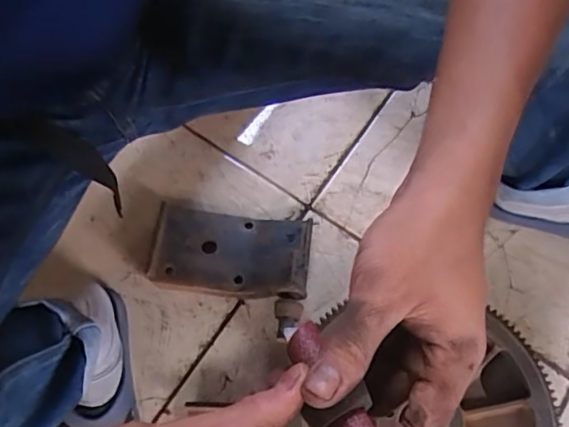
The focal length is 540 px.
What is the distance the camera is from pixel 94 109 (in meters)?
0.470

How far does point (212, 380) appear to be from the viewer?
67.8 cm

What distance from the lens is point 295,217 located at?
0.741 meters

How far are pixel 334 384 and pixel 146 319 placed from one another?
542 mm

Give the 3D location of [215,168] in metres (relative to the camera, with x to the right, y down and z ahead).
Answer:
(-0.096, -0.063, 0.765)

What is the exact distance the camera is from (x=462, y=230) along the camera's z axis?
0.241 metres

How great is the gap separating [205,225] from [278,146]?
0.499ft

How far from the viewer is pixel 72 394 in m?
0.499

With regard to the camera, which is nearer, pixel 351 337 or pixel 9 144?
pixel 351 337

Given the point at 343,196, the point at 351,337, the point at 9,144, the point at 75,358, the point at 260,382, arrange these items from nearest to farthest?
1. the point at 351,337
2. the point at 9,144
3. the point at 75,358
4. the point at 260,382
5. the point at 343,196

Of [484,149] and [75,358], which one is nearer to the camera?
[484,149]

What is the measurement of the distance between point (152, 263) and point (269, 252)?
147 millimetres

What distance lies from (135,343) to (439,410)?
548 millimetres

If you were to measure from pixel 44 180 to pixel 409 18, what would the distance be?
309mm

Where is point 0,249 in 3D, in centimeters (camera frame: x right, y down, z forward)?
(-20.1, 2.5, 39.4)

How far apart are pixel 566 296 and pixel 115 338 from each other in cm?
57.7

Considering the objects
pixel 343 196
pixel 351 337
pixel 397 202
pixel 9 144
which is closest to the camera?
pixel 351 337

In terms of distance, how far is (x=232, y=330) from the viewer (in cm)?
69.6

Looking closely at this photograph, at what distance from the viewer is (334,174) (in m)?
0.754

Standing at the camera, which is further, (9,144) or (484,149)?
(9,144)

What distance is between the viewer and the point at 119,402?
62.2cm

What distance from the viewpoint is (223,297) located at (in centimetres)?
69.8

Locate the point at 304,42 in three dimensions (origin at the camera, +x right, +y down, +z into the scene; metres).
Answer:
(0.015, -0.129, 0.408)
